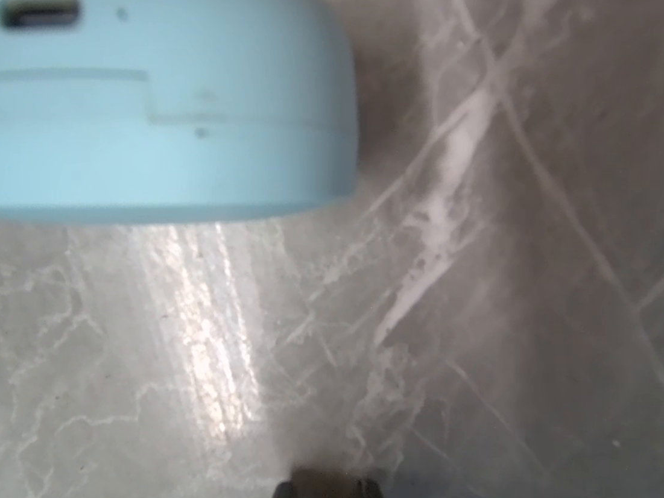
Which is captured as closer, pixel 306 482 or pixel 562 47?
pixel 562 47

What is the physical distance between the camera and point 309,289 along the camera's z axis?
8.5 centimetres

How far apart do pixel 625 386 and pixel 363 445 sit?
58 mm

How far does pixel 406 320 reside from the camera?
85 millimetres

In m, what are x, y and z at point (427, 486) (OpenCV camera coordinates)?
(0.023, 0.053, 0.094)

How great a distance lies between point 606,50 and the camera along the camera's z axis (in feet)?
0.239

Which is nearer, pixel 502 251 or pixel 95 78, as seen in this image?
pixel 95 78

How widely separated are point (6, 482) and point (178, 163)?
111mm

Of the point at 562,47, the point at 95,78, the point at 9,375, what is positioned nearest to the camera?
the point at 95,78

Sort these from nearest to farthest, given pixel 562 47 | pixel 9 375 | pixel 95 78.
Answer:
pixel 95 78, pixel 562 47, pixel 9 375

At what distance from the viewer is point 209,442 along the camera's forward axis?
0.094m

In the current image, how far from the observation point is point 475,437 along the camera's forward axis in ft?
0.296

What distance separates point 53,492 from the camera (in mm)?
100

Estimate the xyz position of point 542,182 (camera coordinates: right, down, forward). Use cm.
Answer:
(4.0, -1.2, 7.8)

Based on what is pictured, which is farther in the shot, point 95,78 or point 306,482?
point 306,482

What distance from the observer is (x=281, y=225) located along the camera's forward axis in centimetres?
8.2

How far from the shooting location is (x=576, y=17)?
72 millimetres

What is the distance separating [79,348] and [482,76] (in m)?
0.100

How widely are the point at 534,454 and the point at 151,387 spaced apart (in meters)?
0.089

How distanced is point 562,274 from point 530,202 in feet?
0.051

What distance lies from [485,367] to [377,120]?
0.053 metres

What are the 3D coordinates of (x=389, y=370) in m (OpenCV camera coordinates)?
(0.013, 0.025, 0.088)

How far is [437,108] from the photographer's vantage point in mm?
76
